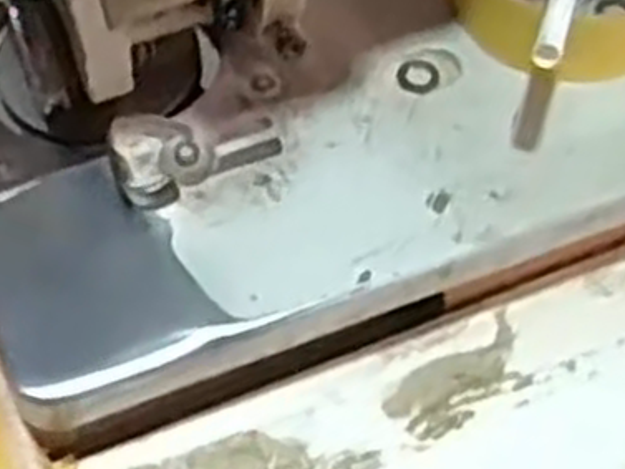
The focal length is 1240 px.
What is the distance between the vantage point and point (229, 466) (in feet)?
1.29

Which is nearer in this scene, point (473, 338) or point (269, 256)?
point (269, 256)

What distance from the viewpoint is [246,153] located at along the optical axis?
0.40m

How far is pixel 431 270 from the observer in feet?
1.23

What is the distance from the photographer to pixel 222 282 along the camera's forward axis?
37.3 centimetres

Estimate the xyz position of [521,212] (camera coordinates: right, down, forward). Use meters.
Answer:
(0.065, -0.007, 0.384)

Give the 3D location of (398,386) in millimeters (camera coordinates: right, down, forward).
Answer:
(29, 51, 410)

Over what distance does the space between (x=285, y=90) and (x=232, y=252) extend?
65 millimetres

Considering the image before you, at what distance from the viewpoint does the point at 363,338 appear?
1.369 feet

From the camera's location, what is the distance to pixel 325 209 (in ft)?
1.27

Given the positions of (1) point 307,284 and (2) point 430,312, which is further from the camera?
(2) point 430,312

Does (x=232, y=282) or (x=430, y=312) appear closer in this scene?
(x=232, y=282)

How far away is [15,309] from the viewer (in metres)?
0.37

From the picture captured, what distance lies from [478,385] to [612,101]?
0.340 feet

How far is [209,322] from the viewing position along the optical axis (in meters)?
0.37

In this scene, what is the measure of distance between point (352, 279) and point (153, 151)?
7.8 centimetres

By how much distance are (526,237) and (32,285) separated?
15.2cm

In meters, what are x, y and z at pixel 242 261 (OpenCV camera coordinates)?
(-0.021, 0.008, 0.376)

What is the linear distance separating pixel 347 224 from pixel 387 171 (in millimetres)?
24

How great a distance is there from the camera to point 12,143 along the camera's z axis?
40.3cm

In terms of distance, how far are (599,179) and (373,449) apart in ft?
0.37
